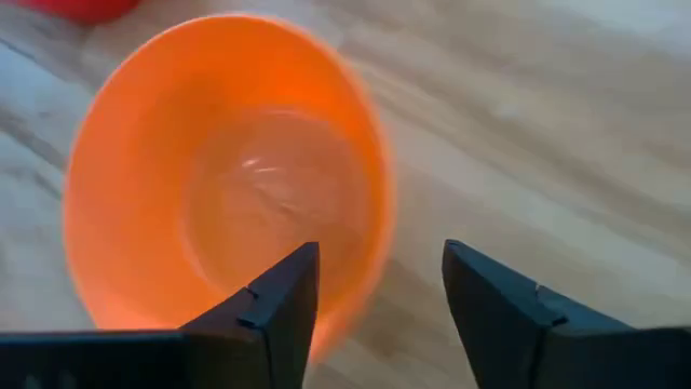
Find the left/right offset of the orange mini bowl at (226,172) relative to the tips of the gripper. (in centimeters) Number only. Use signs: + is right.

-6.1

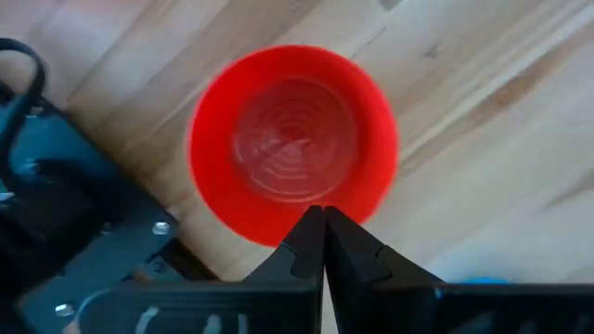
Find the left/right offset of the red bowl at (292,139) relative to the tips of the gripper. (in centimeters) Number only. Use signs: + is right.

-1.5

